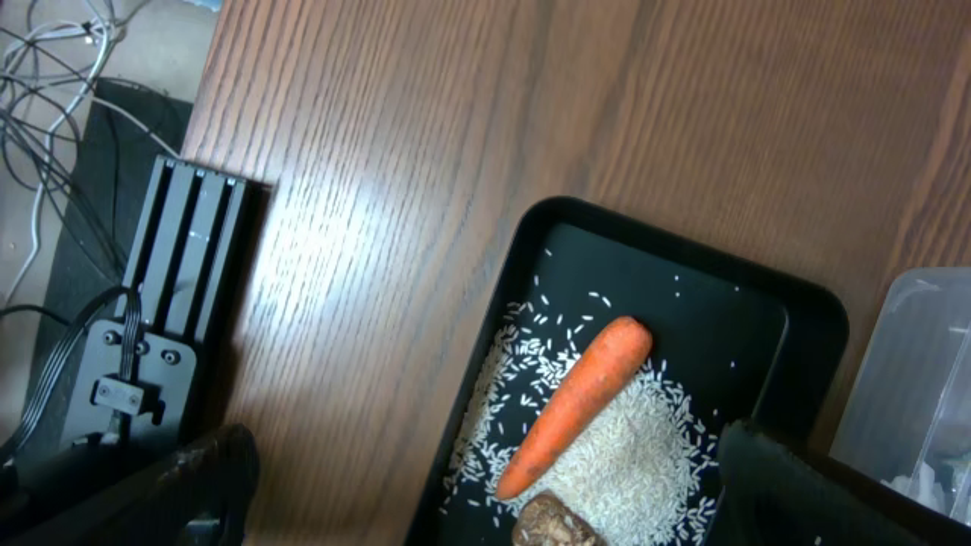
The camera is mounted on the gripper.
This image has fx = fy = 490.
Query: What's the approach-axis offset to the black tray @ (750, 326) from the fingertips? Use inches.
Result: 7.2 inches ahead.
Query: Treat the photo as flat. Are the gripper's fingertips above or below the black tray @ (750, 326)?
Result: The gripper's fingertips appear below the black tray @ (750, 326) in the photo.
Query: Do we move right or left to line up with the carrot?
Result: Looks like right.
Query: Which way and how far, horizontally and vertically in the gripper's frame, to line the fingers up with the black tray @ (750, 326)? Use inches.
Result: Move 6.3 inches right and 3.5 inches down.
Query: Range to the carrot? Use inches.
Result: The carrot sits about 11.0 inches away.
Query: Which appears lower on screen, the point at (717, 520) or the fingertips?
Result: In the photo, the point at (717, 520) appears lower than the fingertips.
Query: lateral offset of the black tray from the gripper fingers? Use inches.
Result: Around 6.3 inches right.
